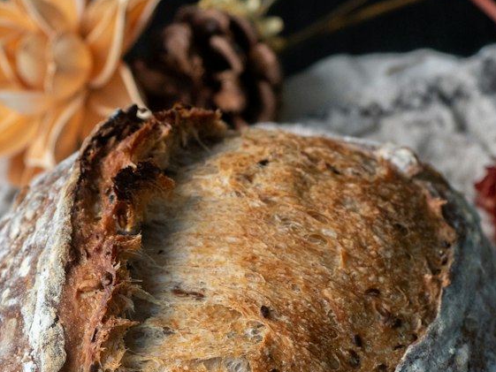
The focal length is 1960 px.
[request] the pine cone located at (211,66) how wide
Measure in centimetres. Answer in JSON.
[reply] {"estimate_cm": 5.9}
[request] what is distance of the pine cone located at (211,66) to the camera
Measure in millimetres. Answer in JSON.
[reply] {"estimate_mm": 853}
